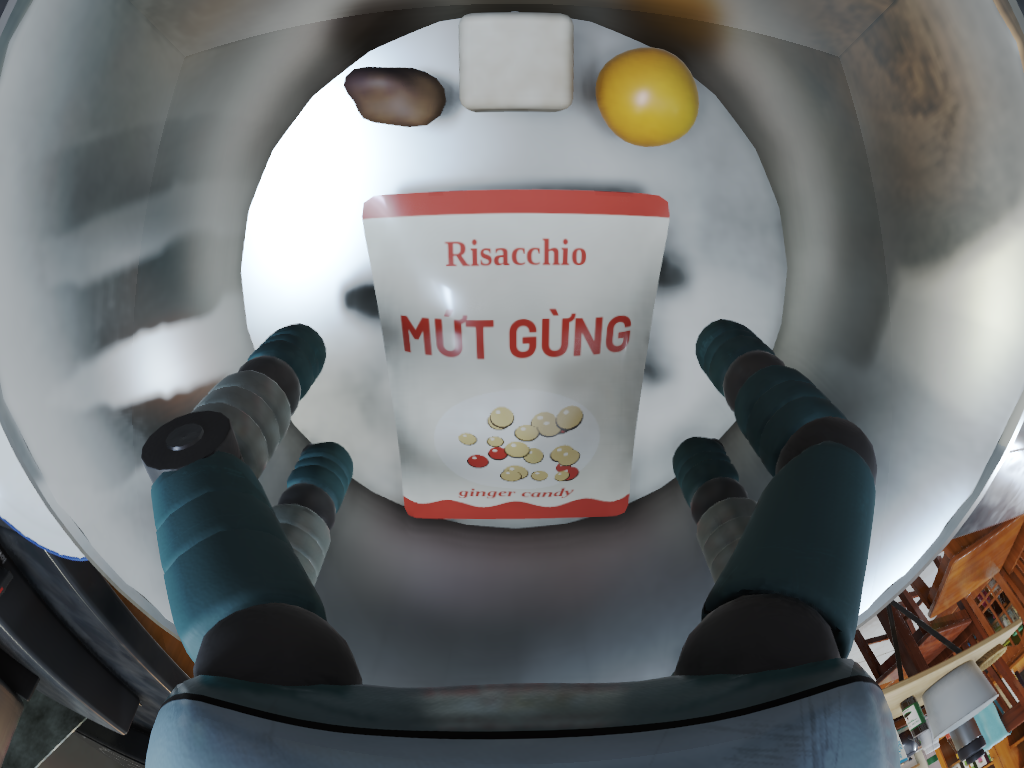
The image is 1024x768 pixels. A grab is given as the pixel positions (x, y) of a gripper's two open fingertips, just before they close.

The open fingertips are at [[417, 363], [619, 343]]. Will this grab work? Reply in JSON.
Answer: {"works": false, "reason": "too_narrow"}

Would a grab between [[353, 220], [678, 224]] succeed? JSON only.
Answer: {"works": false, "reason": "off_balance"}

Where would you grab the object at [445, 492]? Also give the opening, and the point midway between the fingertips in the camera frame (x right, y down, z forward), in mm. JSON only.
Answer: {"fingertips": [[371, 373], [662, 372]], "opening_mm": 90, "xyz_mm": [2, -3, 145]}

